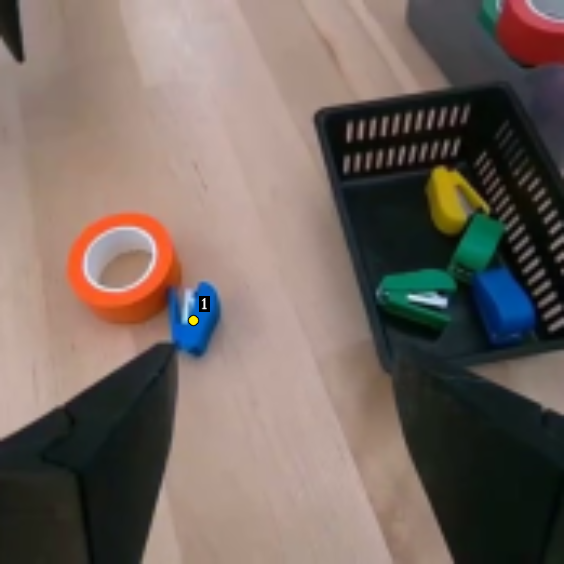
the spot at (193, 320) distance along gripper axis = 15.2 cm
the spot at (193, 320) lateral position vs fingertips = 3.7 cm to the left
